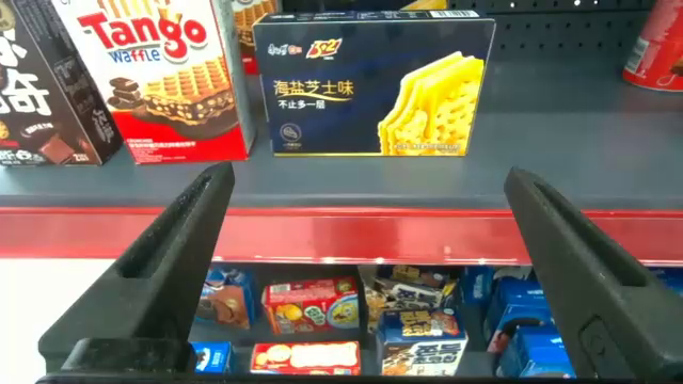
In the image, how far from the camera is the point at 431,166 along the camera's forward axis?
27.6 centimetres

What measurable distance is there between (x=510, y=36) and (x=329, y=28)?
1.053 feet

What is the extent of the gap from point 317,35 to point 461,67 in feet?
0.33

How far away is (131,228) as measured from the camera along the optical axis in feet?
0.88

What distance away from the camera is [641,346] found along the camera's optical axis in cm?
6.7

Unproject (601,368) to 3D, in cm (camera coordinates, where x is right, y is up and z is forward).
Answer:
(5.9, -3.9, 7.7)

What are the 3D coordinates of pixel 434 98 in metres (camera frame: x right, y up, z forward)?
(0.069, 0.072, 0.254)

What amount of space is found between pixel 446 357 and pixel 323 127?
363mm

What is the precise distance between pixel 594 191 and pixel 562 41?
0.966 ft

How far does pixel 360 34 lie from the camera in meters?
0.23

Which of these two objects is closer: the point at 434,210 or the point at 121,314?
the point at 121,314

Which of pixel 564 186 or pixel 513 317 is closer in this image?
pixel 564 186

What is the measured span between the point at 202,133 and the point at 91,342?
0.795ft

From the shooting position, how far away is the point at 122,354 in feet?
0.20

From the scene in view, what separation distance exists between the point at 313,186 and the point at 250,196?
4.7 cm

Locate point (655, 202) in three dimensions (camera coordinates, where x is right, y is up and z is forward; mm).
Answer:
(220, -4, 240)

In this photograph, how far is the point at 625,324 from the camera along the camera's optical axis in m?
0.07

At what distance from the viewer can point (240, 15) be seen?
0.40m

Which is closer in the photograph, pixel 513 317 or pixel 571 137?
pixel 571 137

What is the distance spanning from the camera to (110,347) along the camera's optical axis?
2.47 inches

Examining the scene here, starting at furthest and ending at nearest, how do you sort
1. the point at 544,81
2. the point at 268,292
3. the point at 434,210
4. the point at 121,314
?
the point at 268,292 > the point at 544,81 > the point at 434,210 > the point at 121,314

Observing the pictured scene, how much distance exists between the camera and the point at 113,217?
0.27 meters

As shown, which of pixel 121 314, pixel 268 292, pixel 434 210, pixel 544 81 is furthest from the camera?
pixel 268 292
